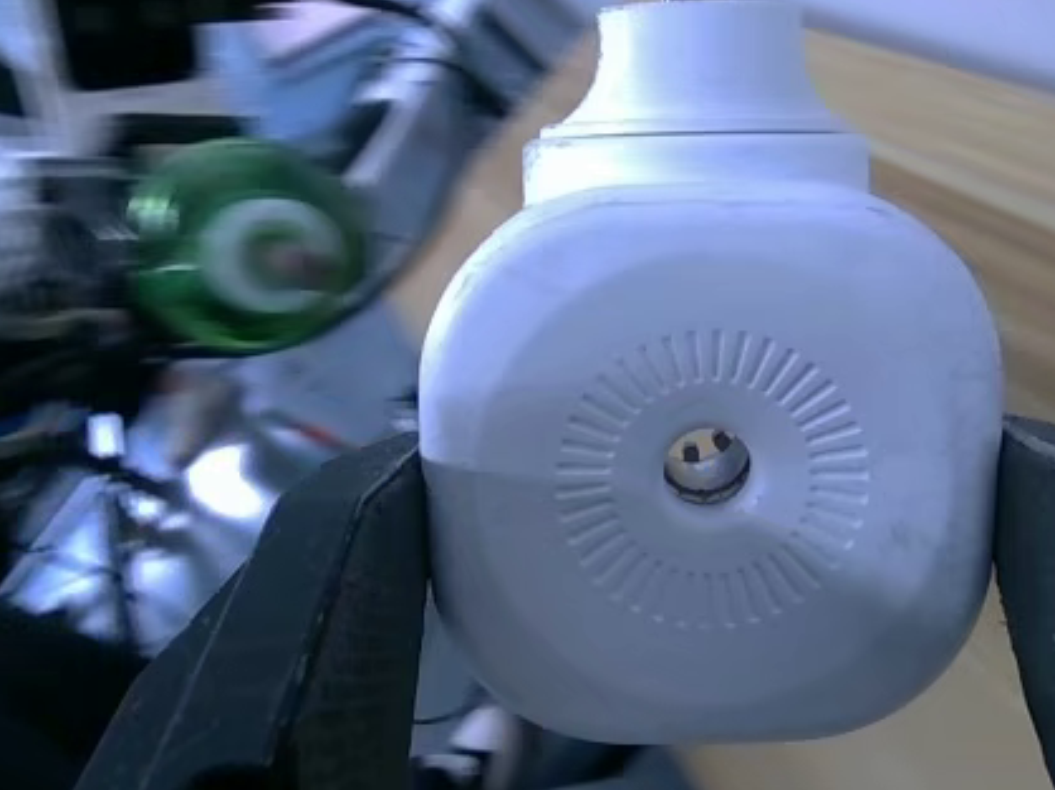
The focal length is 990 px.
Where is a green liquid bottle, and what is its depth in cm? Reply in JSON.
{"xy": [251, 235], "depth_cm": 21.3}
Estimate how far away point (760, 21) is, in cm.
9.8
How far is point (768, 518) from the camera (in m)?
0.092
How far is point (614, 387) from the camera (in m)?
0.089
